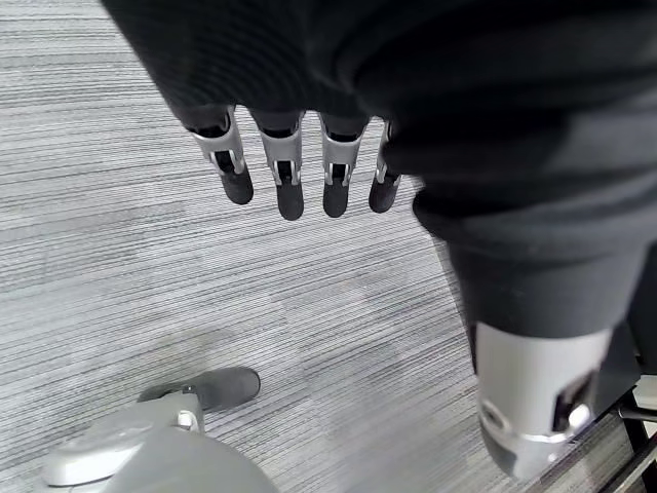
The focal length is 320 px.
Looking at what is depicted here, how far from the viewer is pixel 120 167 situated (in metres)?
0.526

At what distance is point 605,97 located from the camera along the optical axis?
0.043 metres

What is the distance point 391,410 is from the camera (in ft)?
1.947

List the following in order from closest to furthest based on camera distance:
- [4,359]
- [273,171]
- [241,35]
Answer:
[241,35], [273,171], [4,359]

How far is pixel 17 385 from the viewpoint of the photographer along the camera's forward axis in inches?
16.91

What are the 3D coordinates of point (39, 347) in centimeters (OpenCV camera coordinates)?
(-41.1, 11.5, 44.6)

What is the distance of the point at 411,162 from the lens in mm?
63

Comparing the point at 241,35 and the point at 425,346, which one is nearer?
the point at 241,35

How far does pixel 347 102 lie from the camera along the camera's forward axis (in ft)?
0.259

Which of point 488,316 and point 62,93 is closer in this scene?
point 488,316

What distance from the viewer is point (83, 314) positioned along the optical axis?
1.542 ft

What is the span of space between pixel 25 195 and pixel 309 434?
57.2 centimetres

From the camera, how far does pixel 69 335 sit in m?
0.460

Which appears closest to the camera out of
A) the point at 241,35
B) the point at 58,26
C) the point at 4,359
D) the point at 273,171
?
the point at 241,35

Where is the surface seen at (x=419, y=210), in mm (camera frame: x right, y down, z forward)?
(19, -12, 71)

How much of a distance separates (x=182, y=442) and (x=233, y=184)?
7.04 inches

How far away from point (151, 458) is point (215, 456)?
4.1cm

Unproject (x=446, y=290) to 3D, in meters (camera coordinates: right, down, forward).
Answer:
(0.241, 0.055, 0.702)

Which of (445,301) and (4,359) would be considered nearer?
(4,359)

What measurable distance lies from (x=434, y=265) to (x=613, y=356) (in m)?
0.366

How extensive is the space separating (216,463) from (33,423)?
1.374 ft

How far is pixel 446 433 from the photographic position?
24.50 inches

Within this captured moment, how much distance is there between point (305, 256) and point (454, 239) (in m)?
0.545
